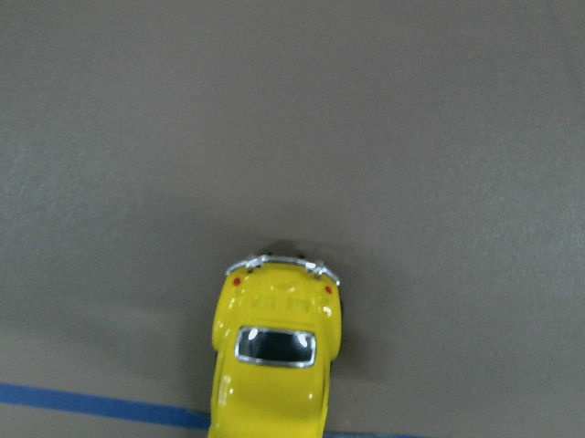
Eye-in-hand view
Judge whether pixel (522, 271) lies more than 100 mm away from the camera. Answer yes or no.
Yes
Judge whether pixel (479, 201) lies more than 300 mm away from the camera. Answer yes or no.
No
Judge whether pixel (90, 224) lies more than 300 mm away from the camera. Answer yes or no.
No
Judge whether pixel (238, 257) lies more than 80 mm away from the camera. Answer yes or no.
Yes
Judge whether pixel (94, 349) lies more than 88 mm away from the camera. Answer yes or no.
Yes
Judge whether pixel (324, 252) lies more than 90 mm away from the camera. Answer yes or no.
Yes
